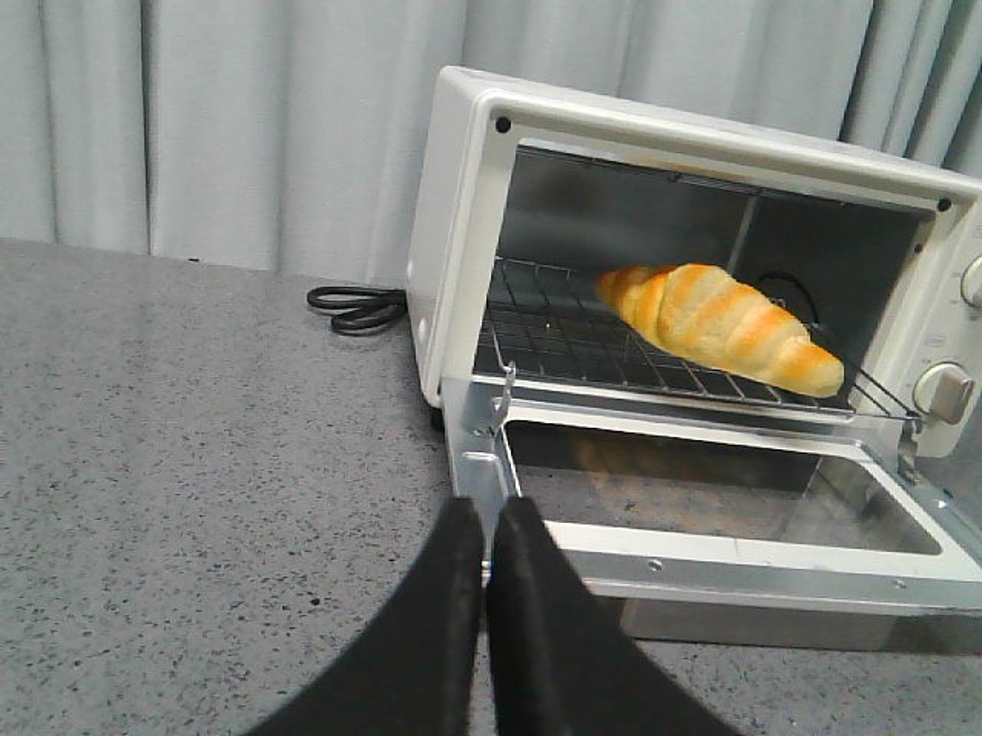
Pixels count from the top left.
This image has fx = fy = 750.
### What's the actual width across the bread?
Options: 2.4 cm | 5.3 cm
5.3 cm

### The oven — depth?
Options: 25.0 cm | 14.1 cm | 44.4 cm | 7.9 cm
44.4 cm

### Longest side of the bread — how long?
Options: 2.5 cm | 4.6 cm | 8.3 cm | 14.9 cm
14.9 cm

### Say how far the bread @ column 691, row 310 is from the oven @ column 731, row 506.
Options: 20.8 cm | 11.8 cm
11.8 cm

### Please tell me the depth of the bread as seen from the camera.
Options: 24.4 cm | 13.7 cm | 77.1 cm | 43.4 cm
43.4 cm

